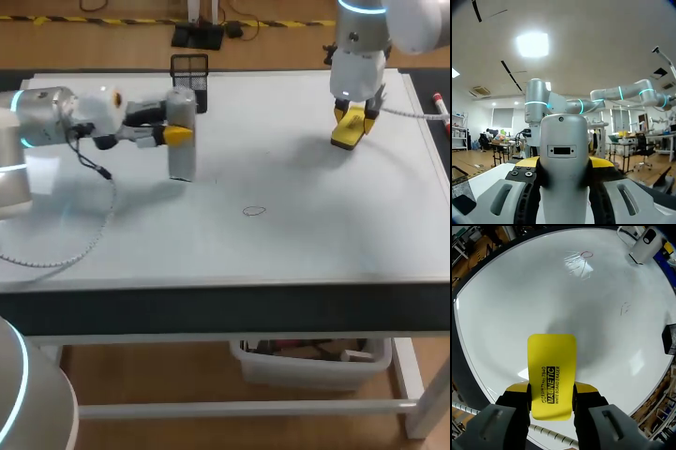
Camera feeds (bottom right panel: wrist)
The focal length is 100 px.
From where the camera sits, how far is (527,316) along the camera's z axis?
15.7cm

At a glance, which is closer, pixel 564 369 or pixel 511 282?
pixel 564 369

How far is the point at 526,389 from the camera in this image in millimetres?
76

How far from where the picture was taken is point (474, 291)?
0.492 ft

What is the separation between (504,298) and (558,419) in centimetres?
21.6

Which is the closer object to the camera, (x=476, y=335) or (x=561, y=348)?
(x=561, y=348)

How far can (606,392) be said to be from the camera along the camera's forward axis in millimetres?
162

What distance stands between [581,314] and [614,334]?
71 mm

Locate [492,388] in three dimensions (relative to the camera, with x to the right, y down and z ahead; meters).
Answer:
(-0.146, 0.107, 0.145)

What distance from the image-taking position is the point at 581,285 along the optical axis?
0.17 metres

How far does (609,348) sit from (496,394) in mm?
245

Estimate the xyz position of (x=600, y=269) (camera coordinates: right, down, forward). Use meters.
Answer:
(0.087, -0.154, 0.172)

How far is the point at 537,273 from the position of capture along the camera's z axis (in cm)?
16.2

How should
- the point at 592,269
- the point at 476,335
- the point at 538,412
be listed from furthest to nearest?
1. the point at 592,269
2. the point at 476,335
3. the point at 538,412

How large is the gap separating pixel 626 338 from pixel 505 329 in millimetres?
230

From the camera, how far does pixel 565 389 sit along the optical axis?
0.286ft

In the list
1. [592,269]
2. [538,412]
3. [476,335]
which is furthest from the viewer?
[592,269]

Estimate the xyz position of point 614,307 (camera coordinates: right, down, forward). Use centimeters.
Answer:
(10.0, -5.9, 16.9)

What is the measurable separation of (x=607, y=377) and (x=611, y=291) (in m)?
0.17

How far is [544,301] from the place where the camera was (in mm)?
160

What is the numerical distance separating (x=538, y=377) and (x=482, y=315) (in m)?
0.18

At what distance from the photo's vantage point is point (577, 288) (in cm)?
16.5
